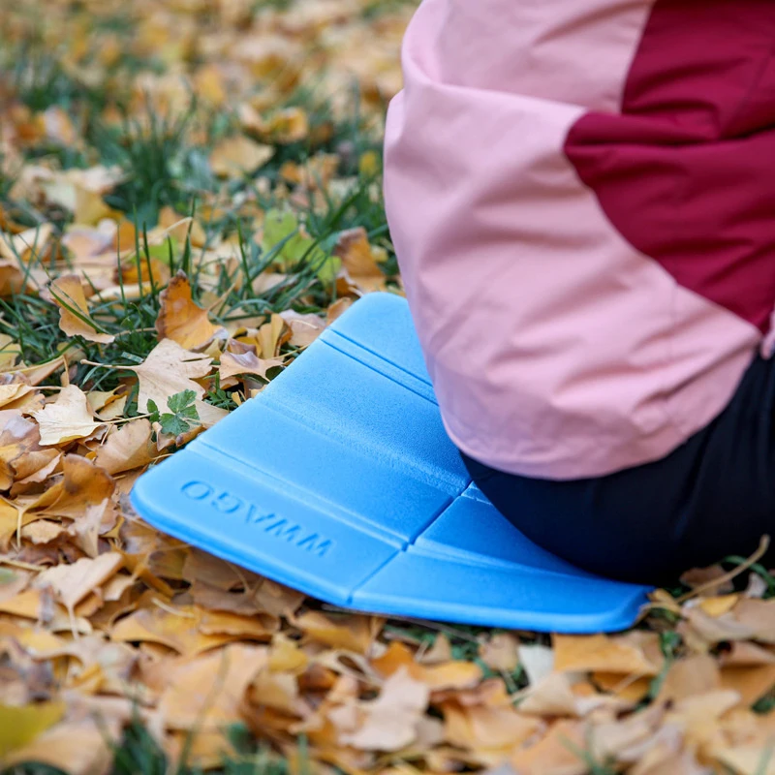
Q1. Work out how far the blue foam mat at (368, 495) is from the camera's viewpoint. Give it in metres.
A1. 0.845m

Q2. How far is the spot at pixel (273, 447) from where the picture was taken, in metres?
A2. 0.857m

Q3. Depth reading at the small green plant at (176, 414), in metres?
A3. 0.912m

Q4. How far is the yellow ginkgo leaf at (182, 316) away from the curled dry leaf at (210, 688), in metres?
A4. 0.318m

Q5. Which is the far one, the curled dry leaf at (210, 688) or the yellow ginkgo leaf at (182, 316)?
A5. the yellow ginkgo leaf

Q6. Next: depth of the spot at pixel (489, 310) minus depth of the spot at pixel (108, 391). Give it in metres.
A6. -0.248m

